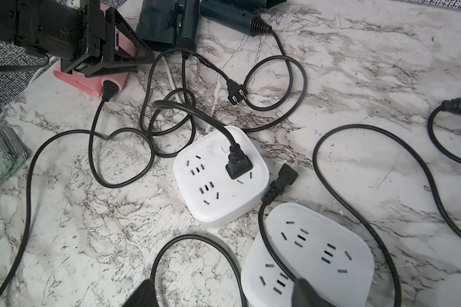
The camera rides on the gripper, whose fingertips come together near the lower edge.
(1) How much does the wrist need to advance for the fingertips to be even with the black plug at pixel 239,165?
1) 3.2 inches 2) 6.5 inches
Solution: 2)
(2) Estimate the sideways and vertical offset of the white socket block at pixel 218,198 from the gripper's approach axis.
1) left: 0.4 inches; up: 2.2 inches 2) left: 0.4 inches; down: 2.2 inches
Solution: 2)
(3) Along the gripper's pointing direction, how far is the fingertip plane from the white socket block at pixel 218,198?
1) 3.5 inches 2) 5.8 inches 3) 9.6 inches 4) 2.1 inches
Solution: 2)
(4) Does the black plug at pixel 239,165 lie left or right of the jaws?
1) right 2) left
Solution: 1)
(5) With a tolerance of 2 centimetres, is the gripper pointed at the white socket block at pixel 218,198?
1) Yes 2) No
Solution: 2)
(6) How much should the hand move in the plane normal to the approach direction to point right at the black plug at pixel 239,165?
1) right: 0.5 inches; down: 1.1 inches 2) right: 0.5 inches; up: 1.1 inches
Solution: 1)
